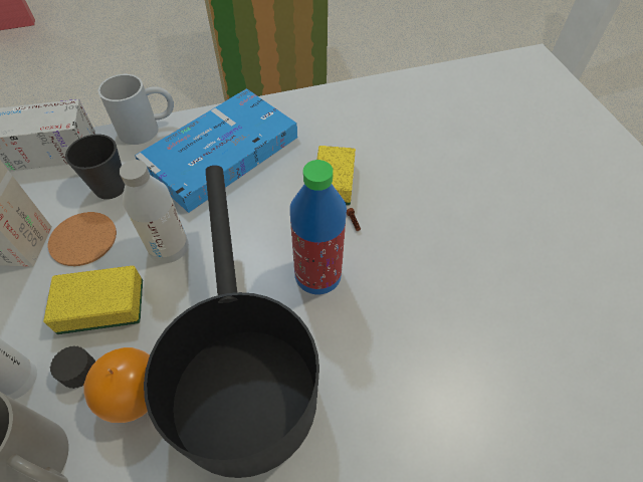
| camera depth of the bottle located at (x=153, y=213) | 56 cm. |
| the mug located at (x=133, y=109) distance from lens | 72 cm. |
| further back: the sponge located at (x=93, y=299) or the cup located at (x=93, y=155) | The cup. |
| camera depth of point (x=637, y=401) | 54 cm. |
| point (x=268, y=200) camera distance | 71 cm. |
